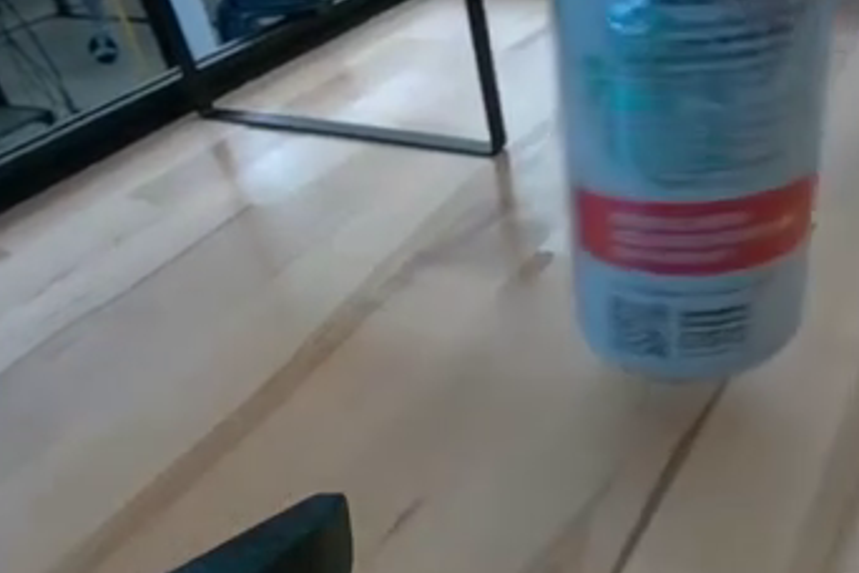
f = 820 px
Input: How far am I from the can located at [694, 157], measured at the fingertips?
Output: 3.9 inches.
